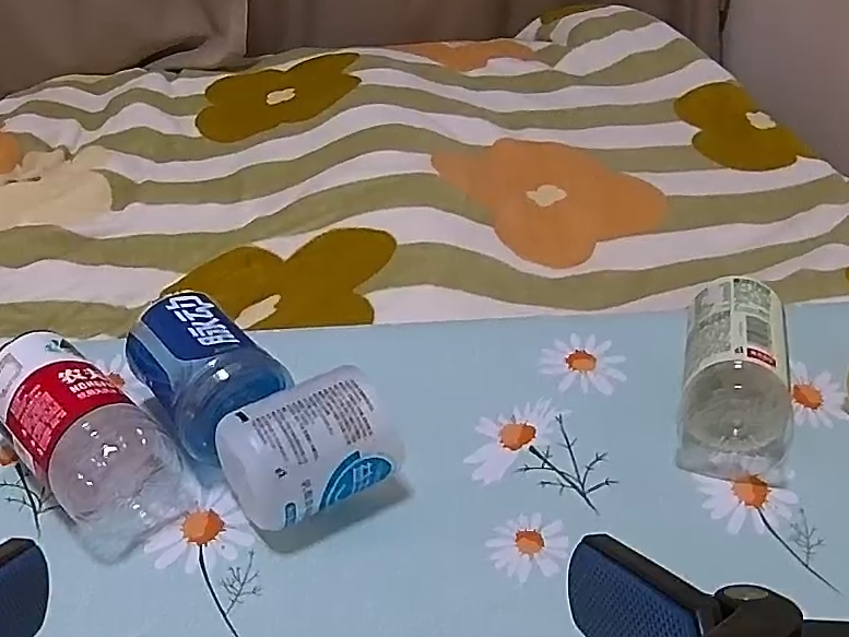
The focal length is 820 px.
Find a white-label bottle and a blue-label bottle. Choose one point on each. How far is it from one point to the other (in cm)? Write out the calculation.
White-label bottle: pixel (314, 461), depth ≈ 35.5 cm
Blue-label bottle: pixel (210, 368), depth ≈ 39.1 cm
Gap across the image ≈ 6.4 cm
Depth gap = 39.1 - 35.5 = 3.6 cm
Distance = √(gap across the image² + depth gap²) = √(6.4² + 3.6²) = 7.3 cm
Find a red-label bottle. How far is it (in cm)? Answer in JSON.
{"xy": [79, 439], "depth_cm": 36.2}
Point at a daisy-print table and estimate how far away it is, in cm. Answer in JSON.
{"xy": [434, 620], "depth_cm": 34.0}
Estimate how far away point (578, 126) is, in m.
1.054
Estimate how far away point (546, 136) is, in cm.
104.4
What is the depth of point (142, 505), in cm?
38.2
